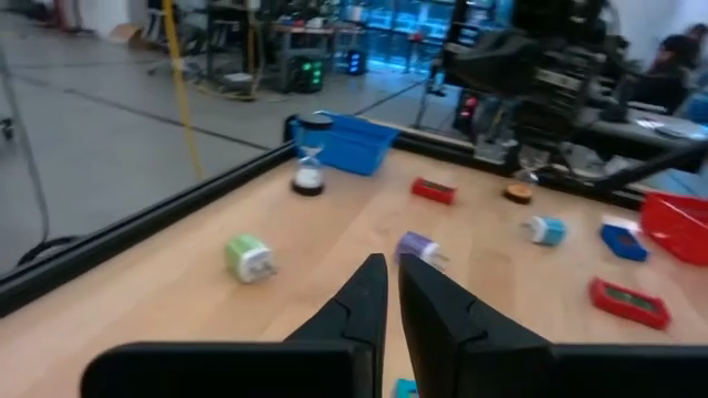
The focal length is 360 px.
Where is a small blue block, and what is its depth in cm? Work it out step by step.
Location: (623, 243)
Endpoints: (606, 224), (639, 262)
Apparent size = √((639 − 606)² + (262 − 224)²) = 50 px
Real size ≈ 6.3 cm
Distance = focal length × real size ÷ apparent size = 360 × 6.3 ÷ 50 = 45.4 cm
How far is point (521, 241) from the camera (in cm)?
45.2
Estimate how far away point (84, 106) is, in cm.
301.0
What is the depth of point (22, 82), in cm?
331.7
